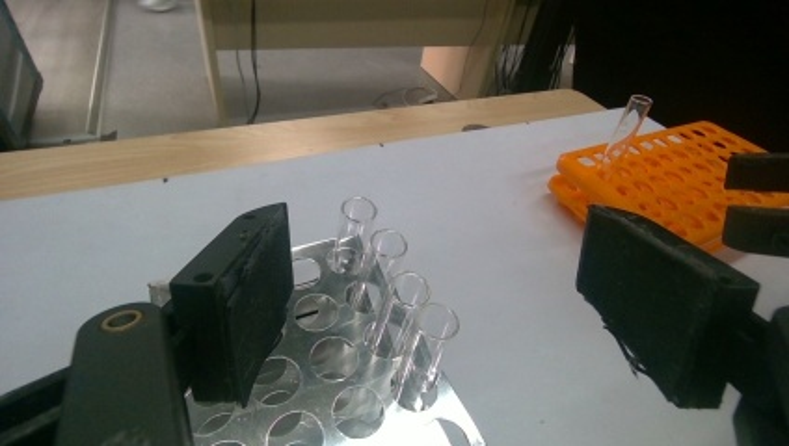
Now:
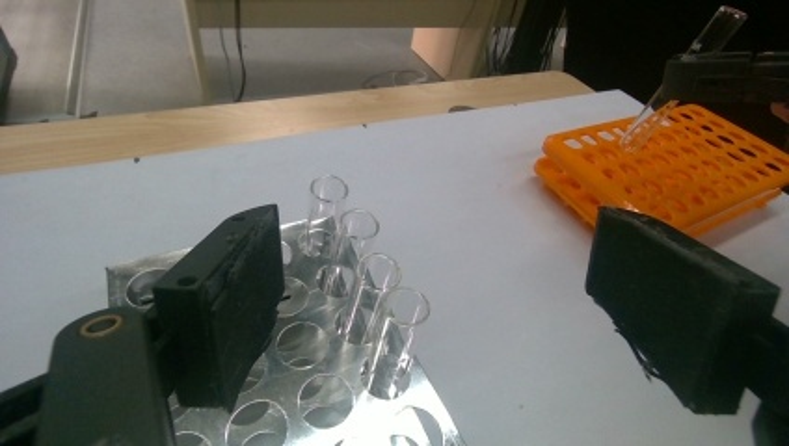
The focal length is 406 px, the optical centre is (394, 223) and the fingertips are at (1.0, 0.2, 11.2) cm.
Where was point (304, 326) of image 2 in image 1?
[333, 340]
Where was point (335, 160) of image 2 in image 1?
[355, 179]
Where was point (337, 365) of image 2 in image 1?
[367, 377]
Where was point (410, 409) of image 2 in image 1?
[436, 422]
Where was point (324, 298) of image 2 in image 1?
[352, 313]
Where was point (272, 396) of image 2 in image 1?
[308, 407]
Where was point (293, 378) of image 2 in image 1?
[326, 390]
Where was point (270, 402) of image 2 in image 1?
[305, 413]
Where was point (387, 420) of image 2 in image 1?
[417, 431]
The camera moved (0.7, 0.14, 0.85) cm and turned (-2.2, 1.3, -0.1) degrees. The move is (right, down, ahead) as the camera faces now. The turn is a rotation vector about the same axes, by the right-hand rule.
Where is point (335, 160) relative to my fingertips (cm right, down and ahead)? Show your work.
Same point in image 1: (355, 179)
Lens distortion: small, but the shift is too small to rely on once the turn is undone
Estimated depth: about 35.6 cm
Right of the camera = (x - centre x) * depth / focal length = (335 - 394) * 35.6 / 406 = -5.2 cm
Down from the camera = (y - centre y) * depth / focal length = (160 - 223) * 35.6 / 406 = -5.5 cm
Offset = (right, down, depth) - fingertips = (-5.2, -5.5, 35.6) - (1.0, 0.2, 11.2) = (-6.2, -5.7, 24.4) cm
If I closed now, would that point be between the fingertips? no
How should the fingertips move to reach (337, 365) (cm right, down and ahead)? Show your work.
Same point in image 1: (367, 377)
Lens distortion: small
With the camera's turn undone = (367, 377) rotated by (2.2, -1.3, 0.1) degrees = (358, 360)
Disparity in x = 358 - 337 = 21 px
Pixels from centre = 358 - 394 = -36 px
Depth = (focal length * move right - pixels from centre * move ahead) / disparity = (406 * 0.7 - (-36) * 0.85) / 21 = (284.2 - (-30.6)) / 21 = 314.8 / 21 = 15.0 cm
Right of the camera = (x - centre x) * depth / focal length = (337 - 394) * 15.0 / 406 = -2.1 cm
Down from the camera = (y - centre y) * depth / focal length = (365 - 223) * 15.0 / 406 = 5.2 cm
Offset = (right, down, depth) - fingertips = (-2.1, 5.2, 15.0) - (1.0, 0.2, 11.2) = (-3.1, 5.0, 3.8) cm
If I closed now, would that point be between the fingertips? no
